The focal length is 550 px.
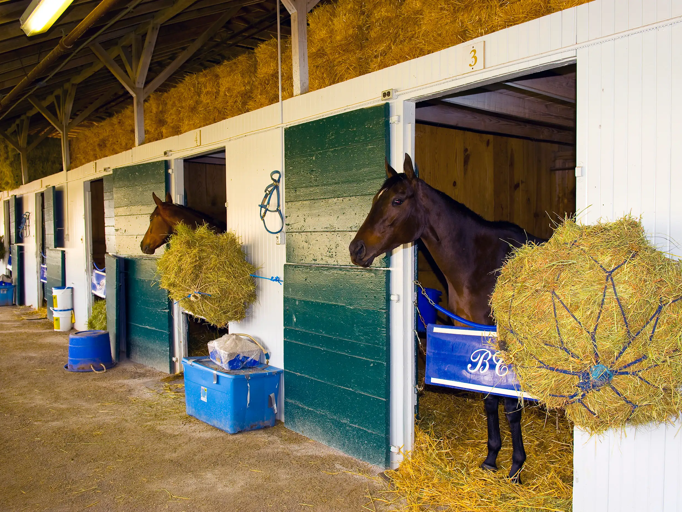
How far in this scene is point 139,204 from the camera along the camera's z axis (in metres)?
6.04

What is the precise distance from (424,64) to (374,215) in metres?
0.88

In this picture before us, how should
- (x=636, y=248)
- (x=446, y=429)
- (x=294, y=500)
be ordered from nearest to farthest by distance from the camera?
(x=636, y=248) < (x=294, y=500) < (x=446, y=429)

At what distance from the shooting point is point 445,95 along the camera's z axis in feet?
10.0

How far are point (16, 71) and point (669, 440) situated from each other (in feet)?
23.1

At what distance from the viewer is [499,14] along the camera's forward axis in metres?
2.56

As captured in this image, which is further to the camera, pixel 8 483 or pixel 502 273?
pixel 8 483

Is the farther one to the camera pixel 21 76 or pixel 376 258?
pixel 21 76

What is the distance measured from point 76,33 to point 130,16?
2.82 feet

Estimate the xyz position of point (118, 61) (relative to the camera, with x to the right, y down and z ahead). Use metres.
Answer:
(-2.72, -2.38, 6.81)

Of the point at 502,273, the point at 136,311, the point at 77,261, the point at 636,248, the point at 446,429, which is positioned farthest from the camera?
the point at 77,261

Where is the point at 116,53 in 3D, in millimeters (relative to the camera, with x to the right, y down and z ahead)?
(-2410, -2174, 5971)

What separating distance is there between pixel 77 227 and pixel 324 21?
607 cm

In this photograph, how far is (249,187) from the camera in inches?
174

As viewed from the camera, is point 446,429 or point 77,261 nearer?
point 446,429

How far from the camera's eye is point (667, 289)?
68.1 inches

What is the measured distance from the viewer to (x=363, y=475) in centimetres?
312

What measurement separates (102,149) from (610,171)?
739 centimetres

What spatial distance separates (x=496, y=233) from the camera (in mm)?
2992

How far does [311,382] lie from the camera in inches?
147

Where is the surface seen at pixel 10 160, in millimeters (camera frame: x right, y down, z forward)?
(-6972, -2003, 11786)

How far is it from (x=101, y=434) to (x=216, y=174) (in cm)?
404

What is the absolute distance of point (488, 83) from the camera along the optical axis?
2723 millimetres
